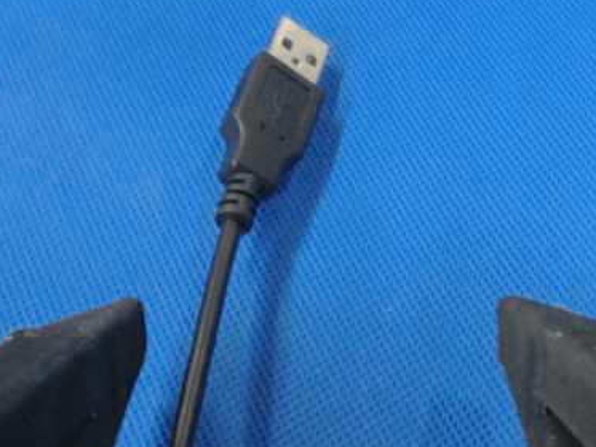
Report the depth value at pixel x=381, y=241.
(A) 117 cm
(B) 34 cm
(C) 63 cm
(D) 19 cm
=> D
Report the depth value at pixel x=358, y=414.
(A) 26 cm
(B) 17 cm
(C) 62 cm
(D) 40 cm
=> B
Report the depth value at pixel x=449, y=304.
(A) 10 cm
(B) 18 cm
=> B
Report the depth value at pixel x=398, y=245.
(A) 40 cm
(B) 85 cm
(C) 182 cm
(D) 19 cm
=> D
Report the depth value at pixel x=154, y=288.
(A) 11 cm
(B) 18 cm
=> B
Report the depth value at pixel x=328, y=379.
(A) 9 cm
(B) 17 cm
=> B
I want to know how far pixel x=226, y=278 is from the camera.
(A) 28 cm
(B) 17 cm
(C) 44 cm
(D) 71 cm
=> B
